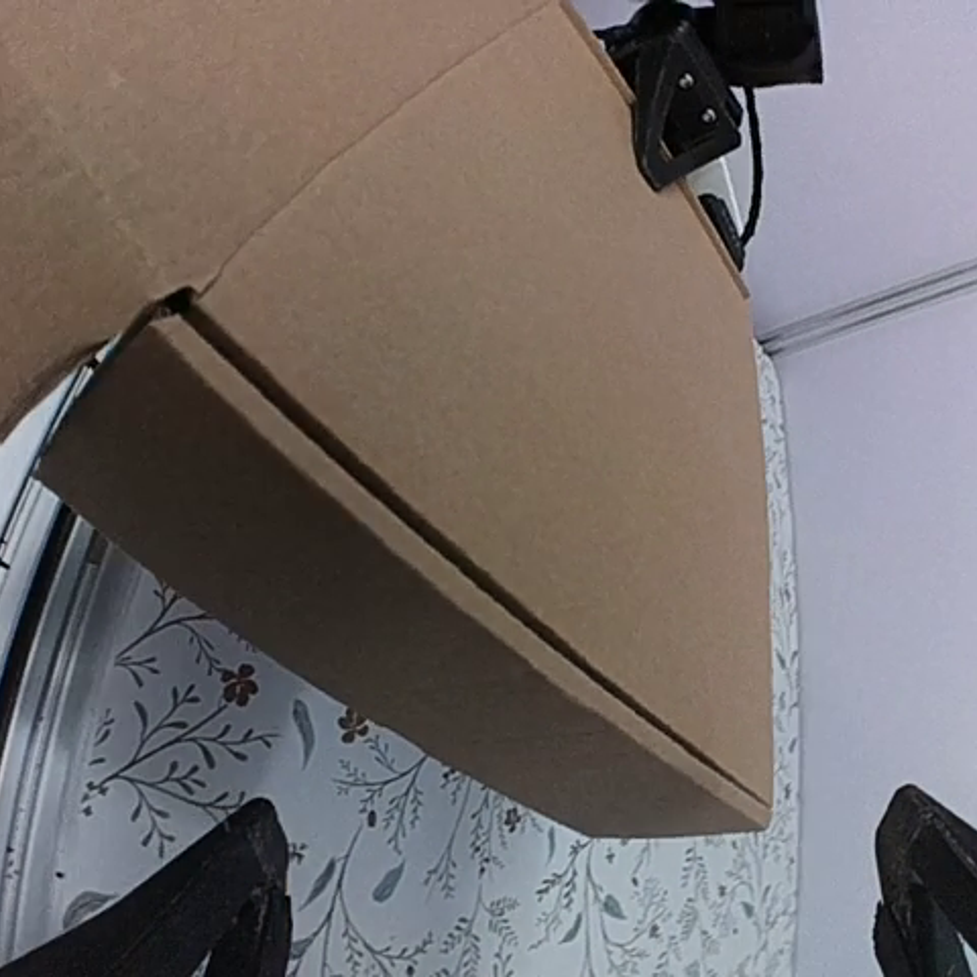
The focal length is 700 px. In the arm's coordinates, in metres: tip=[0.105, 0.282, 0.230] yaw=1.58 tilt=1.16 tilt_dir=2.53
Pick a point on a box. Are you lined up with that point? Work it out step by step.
Box: at (422, 416)
Going straight down, the gripper lands at: (124, 766)
Gap right in the image: about -0.025 m, after correcting for the viewing angle (in raw pixels, the point is right of the landing spot)
Gap up in the image: about 0.063 m
Image right, in the arm's axes = (cos(yaw), sin(yaw)) = (cos(1.58), sin(1.58)) = (-0.009, 1.000)
Image up, in the arm's axes = (-sin(yaw), cos(yaw)) = (-1.000, -0.009)
Move = gap right * image right + gap up * image up = -0.025 * (-0.009, 1.000) + 0.063 * (-1.000, -0.009) = (-0.063, -0.026) m
Target = tip + move = (0.105, 0.282) + (-0.063, -0.026) = (0.042, 0.256) m
Length of the move = sqrt((-0.063)^2 + (-0.026)^2) = 0.068 m
Lined up (within 0.02 m)? 0.068 >= 0.02, so no
